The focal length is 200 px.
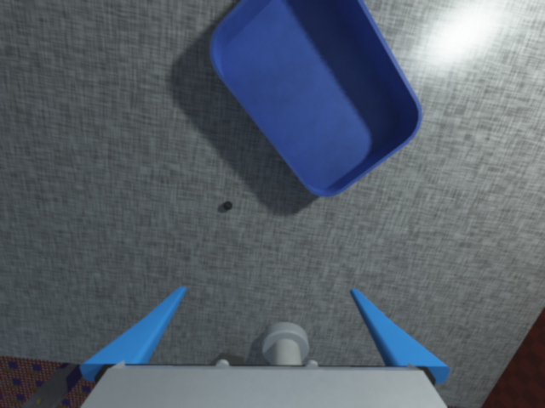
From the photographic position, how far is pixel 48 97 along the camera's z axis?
281mm

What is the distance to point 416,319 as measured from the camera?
1.269 feet

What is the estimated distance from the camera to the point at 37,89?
279 millimetres

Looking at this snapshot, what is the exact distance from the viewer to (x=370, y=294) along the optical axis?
0.371 m

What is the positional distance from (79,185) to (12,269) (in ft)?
0.700

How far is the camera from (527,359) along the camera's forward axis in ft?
1.286

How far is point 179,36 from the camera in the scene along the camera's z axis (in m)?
0.263

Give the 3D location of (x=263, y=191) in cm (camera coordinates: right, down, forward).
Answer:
(-1.4, -1.9, 31.9)

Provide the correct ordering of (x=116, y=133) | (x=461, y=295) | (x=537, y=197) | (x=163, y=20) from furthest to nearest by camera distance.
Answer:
(x=461, y=295) > (x=537, y=197) > (x=116, y=133) > (x=163, y=20)

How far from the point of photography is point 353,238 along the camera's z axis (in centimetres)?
34.1

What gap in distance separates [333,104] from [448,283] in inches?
14.66

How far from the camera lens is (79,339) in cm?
39.6

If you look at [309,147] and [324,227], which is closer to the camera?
[309,147]

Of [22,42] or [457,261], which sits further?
[457,261]

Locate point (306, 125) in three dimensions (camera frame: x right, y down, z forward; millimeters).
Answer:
(49, -112, 290)

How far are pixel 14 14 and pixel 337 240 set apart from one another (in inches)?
20.94

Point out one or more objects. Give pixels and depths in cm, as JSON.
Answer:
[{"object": "nut", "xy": [227, 208], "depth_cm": 32.0}, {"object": "tray", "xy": [318, 86], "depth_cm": 27.6}]

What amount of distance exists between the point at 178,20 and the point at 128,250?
0.346 meters
